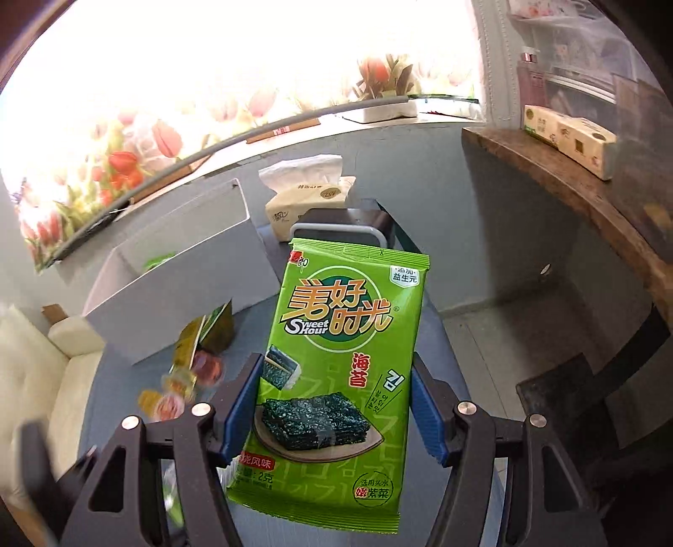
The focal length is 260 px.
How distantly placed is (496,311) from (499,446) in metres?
1.018

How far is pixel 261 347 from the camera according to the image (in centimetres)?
27.7

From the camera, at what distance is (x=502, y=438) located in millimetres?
61

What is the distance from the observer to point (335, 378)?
101 millimetres

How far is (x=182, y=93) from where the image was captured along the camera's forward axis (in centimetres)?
33.7

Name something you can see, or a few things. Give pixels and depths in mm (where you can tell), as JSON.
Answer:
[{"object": "white open box", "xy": [176, 273], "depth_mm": 257}, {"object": "tissue pack", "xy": [302, 202], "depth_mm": 348}, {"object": "wooden shelf", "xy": [589, 189]}, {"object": "cream sofa", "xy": [37, 378]}]

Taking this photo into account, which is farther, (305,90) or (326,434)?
(305,90)

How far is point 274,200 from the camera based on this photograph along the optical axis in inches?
14.68

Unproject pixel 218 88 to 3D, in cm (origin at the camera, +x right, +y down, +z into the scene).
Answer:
(-22.2, -39.6, 35.4)

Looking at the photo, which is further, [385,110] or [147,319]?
[385,110]

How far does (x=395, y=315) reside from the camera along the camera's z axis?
114 mm

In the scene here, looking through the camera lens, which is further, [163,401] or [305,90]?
[305,90]

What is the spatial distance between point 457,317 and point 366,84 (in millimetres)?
809

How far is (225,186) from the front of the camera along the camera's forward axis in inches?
15.64

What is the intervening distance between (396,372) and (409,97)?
1.893 feet

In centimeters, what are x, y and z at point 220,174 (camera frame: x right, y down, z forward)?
(-24.3, -25.6, 48.7)

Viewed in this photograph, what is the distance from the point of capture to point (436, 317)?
0.259 m

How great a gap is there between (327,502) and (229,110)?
1.906 feet
